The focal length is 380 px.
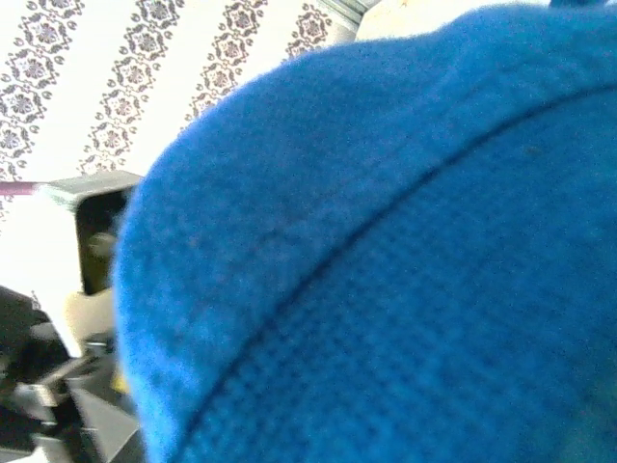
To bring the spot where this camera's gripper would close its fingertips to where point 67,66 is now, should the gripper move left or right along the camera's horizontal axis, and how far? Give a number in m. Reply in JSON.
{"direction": "left", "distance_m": 0.397}

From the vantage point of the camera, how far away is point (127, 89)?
0.654 meters

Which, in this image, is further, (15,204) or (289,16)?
(289,16)

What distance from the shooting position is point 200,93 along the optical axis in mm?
702

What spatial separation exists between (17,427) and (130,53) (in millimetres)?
622

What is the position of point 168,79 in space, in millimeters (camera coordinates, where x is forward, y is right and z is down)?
(677, -252, -280)

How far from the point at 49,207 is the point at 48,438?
8.6 cm

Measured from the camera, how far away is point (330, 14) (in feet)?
2.543

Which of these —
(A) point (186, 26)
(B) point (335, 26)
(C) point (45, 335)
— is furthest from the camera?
(B) point (335, 26)

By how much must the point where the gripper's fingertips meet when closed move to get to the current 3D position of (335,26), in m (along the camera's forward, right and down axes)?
(0.690, 0.054, -0.470)

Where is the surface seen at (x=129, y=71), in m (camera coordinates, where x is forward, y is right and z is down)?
(0.651, -0.310, -0.284)

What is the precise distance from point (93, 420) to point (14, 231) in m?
0.641

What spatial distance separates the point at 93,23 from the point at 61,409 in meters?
0.684

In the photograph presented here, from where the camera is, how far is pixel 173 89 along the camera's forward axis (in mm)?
683

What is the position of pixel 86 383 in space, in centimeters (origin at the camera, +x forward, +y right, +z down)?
(12.6, -7.5, 5.0)

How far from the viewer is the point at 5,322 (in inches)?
7.05

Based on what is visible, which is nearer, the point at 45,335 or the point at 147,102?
the point at 45,335

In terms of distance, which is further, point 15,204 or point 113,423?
point 15,204

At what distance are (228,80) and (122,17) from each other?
0.642ft

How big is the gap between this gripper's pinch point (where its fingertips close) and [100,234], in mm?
105

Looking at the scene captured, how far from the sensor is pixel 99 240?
0.486ft

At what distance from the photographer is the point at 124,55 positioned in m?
0.645

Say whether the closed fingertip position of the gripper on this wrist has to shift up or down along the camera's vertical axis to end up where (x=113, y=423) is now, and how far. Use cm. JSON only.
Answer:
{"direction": "down", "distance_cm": 2.5}

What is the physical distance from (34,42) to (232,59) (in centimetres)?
31.6

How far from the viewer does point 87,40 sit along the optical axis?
0.619 metres

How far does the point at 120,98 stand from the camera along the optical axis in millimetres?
652

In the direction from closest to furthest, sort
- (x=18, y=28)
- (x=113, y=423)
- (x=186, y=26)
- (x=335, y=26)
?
(x=113, y=423) < (x=18, y=28) < (x=186, y=26) < (x=335, y=26)
